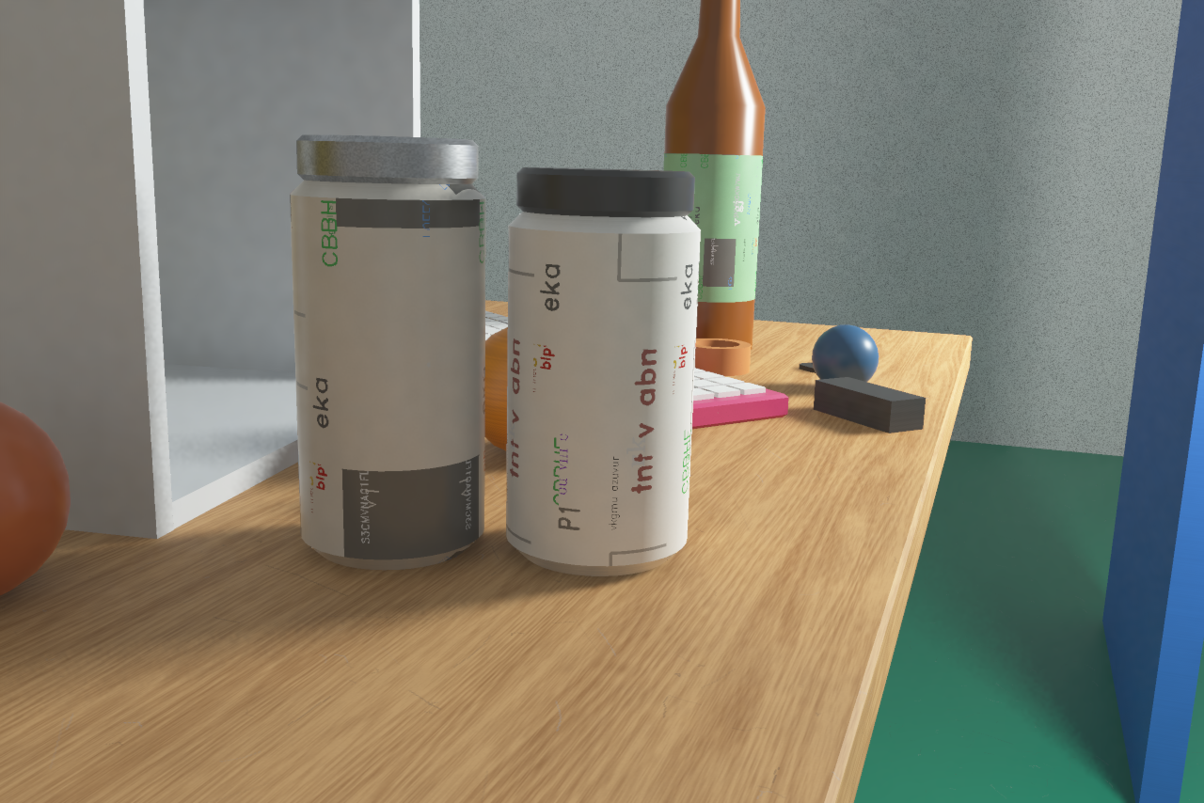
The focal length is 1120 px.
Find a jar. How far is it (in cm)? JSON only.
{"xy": [389, 348], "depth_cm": 37.1}
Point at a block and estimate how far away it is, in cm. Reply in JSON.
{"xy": [869, 404], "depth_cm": 62.8}
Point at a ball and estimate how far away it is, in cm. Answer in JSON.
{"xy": [845, 354], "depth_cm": 70.9}
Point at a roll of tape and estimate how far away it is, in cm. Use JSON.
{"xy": [722, 356], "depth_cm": 76.7}
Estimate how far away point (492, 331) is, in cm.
83.1
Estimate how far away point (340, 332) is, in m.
0.371
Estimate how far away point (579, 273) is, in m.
0.365
